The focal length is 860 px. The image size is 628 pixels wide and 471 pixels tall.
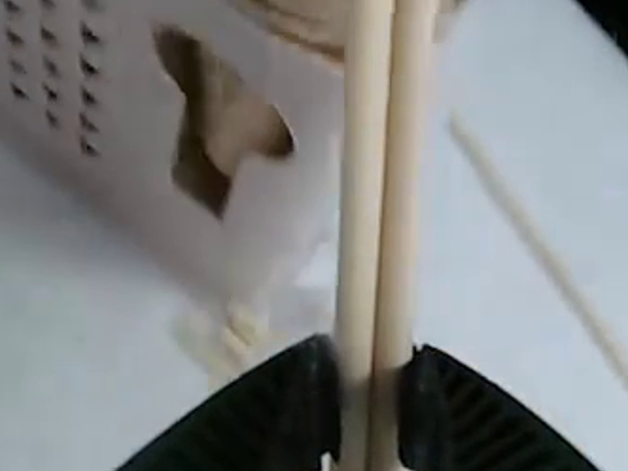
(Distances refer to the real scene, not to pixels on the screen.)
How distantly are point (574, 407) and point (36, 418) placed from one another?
0.23 metres

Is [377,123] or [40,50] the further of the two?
[40,50]

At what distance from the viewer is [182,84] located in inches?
10.53

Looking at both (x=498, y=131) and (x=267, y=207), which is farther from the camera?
(x=498, y=131)

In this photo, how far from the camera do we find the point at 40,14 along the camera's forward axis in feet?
0.90

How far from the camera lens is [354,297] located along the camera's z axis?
0.434 ft

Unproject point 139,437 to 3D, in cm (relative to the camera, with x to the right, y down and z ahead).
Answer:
(-6.6, 7.7, 33.5)

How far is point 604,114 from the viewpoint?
477 millimetres

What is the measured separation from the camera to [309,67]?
217 millimetres

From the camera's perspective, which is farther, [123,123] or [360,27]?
[123,123]

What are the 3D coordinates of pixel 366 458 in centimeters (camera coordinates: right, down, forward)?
(0.9, 3.7, 14.3)

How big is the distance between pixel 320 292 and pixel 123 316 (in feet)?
0.27

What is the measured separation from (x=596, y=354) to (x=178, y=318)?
0.20 m

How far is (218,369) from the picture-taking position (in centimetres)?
35.4

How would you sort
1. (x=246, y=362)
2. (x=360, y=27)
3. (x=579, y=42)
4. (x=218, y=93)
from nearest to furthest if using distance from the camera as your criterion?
(x=360, y=27)
(x=218, y=93)
(x=246, y=362)
(x=579, y=42)

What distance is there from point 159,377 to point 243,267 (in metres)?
0.06

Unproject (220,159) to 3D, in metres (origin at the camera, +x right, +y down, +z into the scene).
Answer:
(-0.031, -0.025, 0.288)

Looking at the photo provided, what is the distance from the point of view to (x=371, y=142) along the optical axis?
0.403ft

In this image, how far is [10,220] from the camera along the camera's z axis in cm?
35.8

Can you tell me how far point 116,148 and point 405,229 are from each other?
0.21m

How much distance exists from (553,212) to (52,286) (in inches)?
9.64

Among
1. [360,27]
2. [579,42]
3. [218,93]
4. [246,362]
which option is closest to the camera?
[360,27]

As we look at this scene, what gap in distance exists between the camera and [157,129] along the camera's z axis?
28.6 cm
